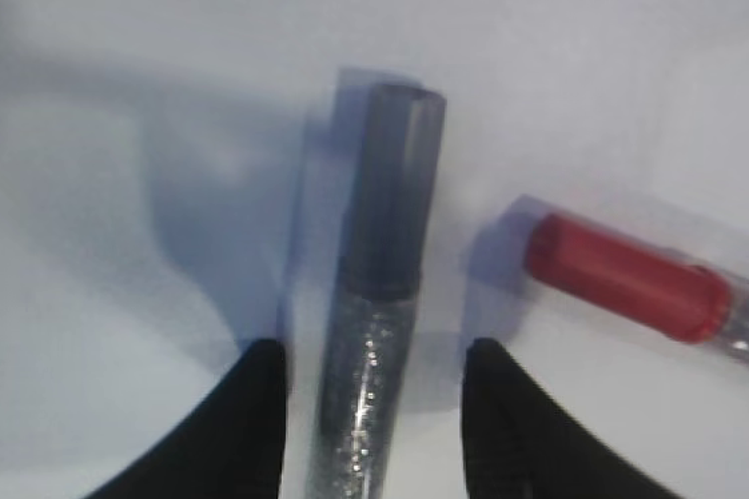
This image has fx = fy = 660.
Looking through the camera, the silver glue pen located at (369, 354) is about 4 in away.
